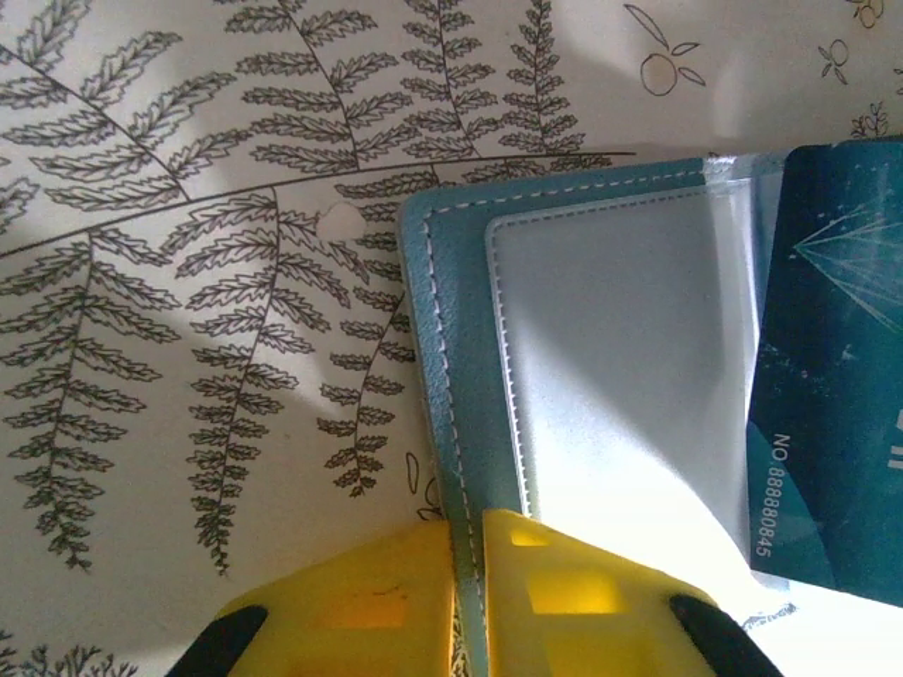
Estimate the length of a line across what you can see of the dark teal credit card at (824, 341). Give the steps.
Actual size ≈ 8.8 cm
Endpoints: (824, 145), (824, 587)
Size in pixels = 587 - 145 = 442 px
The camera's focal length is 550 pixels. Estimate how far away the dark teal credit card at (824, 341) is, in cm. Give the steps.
Depth = focal length * actual size / size in pixels = 550 * 8.8 / 442 = 11.0 cm
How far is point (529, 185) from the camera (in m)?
0.091
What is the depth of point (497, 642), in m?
0.057
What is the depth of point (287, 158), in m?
0.080
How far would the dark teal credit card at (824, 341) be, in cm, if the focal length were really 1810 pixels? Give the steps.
Depth = focal length * actual size / size in pixels = 1810 * 8.8 / 442 = 36.0 cm
